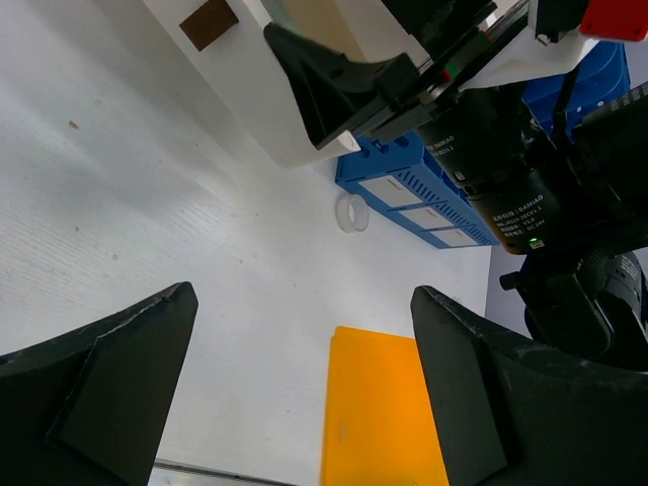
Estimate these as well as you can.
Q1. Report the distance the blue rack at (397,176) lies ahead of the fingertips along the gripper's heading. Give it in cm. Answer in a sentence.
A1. For the fingertips to be even with the blue rack at (397,176), the arm must advance 29.4 centimetres.

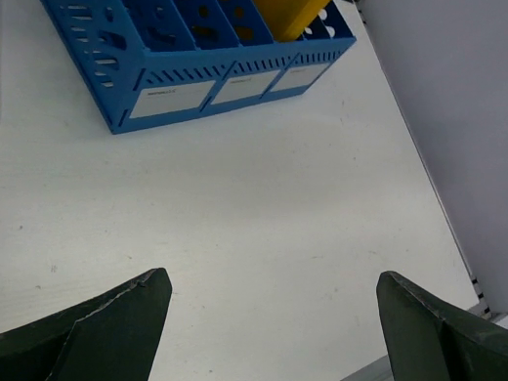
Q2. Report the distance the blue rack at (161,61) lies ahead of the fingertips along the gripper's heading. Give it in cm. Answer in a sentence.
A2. For the fingertips to be even with the blue rack, the arm must advance 24.5 centimetres.

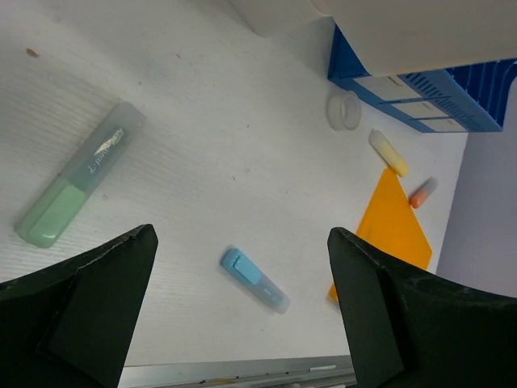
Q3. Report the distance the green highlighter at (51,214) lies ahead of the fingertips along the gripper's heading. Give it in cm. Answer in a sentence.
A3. For the fingertips to be even with the green highlighter, the arm must advance 4.1 centimetres.

